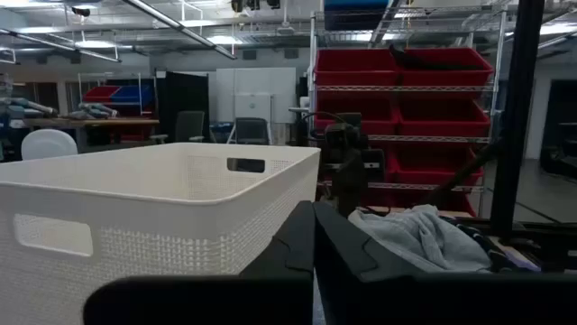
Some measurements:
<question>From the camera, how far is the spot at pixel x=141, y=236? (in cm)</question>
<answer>19.5 cm.</answer>
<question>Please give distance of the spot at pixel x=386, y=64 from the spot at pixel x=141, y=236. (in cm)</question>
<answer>210.5 cm.</answer>
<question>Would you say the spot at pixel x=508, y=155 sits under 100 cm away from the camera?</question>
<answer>Yes.</answer>
